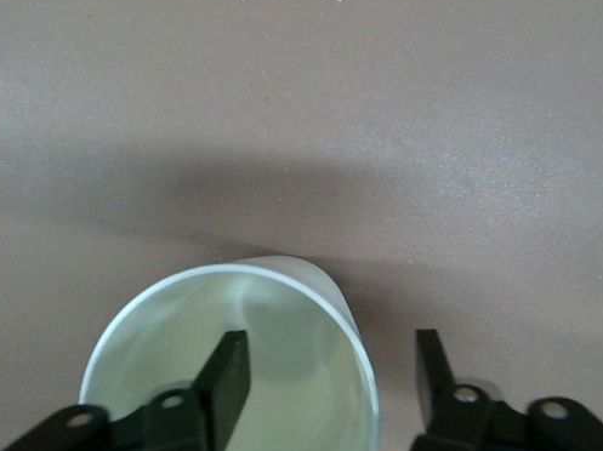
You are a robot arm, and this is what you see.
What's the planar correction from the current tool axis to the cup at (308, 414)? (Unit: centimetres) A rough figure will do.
The in-plane displacement from the gripper axis to the cup at (308, 414) amounts to 1 cm to the left and 3 cm down.
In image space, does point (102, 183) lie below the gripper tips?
No.
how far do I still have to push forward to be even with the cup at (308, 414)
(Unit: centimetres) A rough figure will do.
For the fingertips to be even with the cup at (308, 414), the arm must advance 1 cm.
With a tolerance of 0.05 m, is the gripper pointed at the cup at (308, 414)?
Yes.
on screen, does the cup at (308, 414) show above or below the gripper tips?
In the picture, the cup at (308, 414) is below the gripper tips.
